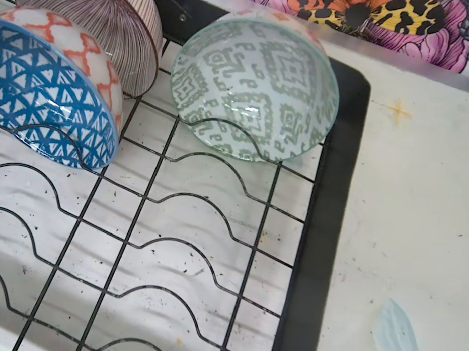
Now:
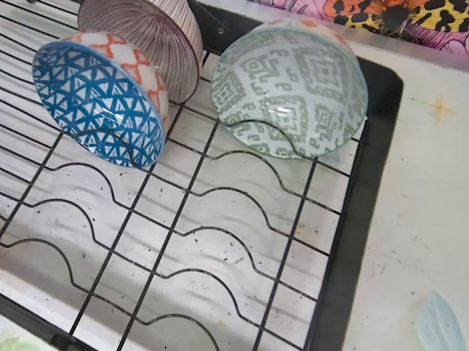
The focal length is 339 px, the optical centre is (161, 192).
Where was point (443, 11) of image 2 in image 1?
[403, 12]
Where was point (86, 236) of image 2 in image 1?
[26, 249]
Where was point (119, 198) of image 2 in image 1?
[66, 204]
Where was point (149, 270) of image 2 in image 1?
[100, 288]
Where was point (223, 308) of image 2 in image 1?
[181, 325]
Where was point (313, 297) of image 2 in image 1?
[276, 313]
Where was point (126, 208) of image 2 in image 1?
[74, 217]
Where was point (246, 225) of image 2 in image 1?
[208, 233]
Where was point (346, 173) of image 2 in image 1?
[310, 179]
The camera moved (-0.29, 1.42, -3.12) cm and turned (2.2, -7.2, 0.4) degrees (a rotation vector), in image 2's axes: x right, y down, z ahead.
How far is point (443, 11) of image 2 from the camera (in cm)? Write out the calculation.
In image 1: (403, 12)
Lens distortion: small, but non-square pixels can throw off triangulation
Depth by eye ~ 35.1 cm
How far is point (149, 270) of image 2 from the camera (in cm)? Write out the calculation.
In image 1: (100, 288)
Lens distortion: small, but non-square pixels can throw off triangulation
Depth by eye ~ 28.1 cm
